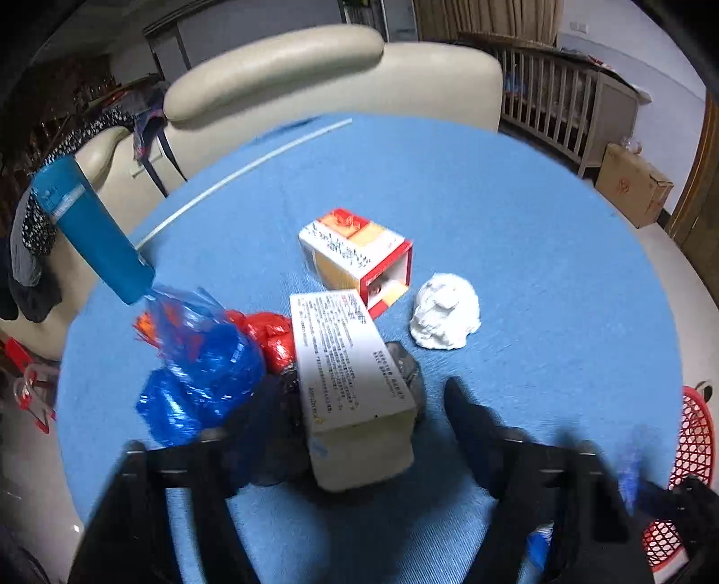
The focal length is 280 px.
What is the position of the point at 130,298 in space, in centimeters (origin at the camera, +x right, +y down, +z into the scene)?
(-29.8, -1.5, 26.9)

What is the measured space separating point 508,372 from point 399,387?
0.316 ft

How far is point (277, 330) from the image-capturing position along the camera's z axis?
160mm

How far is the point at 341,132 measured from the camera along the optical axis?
46.5 cm

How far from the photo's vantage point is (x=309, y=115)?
20.36 inches

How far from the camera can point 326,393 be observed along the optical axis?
0.113 m

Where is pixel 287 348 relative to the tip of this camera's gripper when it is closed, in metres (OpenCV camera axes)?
(-0.041, -0.012, 0.026)

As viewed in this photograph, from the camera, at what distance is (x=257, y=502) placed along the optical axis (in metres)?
0.137

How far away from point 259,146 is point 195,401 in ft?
1.822

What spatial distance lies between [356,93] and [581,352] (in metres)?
0.653

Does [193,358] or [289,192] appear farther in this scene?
[289,192]

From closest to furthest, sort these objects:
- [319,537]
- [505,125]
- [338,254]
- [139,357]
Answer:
[319,537] → [338,254] → [139,357] → [505,125]

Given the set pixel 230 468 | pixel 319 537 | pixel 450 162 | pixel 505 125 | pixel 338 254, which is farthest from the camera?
pixel 505 125

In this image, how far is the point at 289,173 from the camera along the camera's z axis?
379 millimetres

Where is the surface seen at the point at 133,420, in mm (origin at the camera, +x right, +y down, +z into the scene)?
(-211, 104, 178)

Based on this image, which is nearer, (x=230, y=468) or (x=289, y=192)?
(x=230, y=468)

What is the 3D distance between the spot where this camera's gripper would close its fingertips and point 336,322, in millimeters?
37

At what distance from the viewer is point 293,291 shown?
0.766 feet

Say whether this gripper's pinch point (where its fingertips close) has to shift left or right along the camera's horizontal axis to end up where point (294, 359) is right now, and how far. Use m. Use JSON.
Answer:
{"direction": "left", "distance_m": 0.037}

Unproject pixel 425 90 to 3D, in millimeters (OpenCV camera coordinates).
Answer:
(162, -535, 506)

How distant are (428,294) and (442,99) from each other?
66.0 cm

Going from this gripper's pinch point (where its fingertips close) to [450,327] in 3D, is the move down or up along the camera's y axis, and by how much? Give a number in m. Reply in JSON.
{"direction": "up", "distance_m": 0.023}

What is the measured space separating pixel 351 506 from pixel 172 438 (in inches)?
4.31

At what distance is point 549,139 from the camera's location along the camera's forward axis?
4.184ft

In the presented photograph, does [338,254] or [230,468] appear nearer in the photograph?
[230,468]

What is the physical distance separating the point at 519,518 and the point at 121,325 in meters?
0.400

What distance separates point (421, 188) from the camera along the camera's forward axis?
0.980 feet
